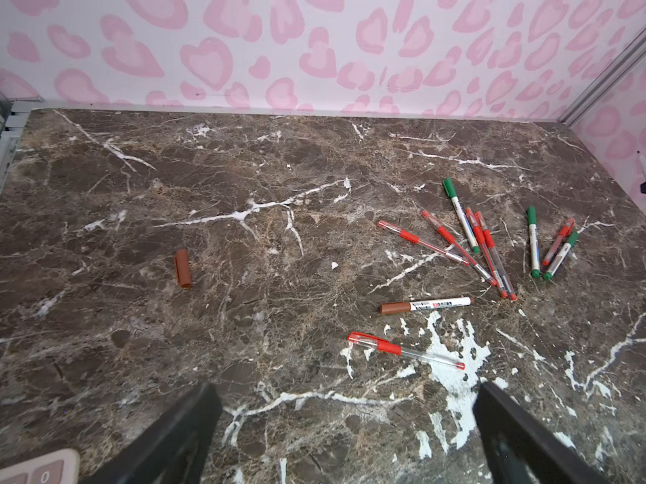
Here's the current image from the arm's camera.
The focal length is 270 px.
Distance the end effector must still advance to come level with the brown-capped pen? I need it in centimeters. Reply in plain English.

The approach depth from the fingertips to the brown-capped pen is about 22.4 cm.

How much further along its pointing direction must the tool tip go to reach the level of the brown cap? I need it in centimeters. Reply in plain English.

The brown cap lies ahead of the gripper tips, along the gripper axis, by 20.5 cm.

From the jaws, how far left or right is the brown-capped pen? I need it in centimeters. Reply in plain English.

The left/right gap between the gripper fingers and the brown-capped pen measures 11.6 cm right.

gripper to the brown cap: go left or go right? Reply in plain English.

Compared with the jaws, the brown cap is off to the left.

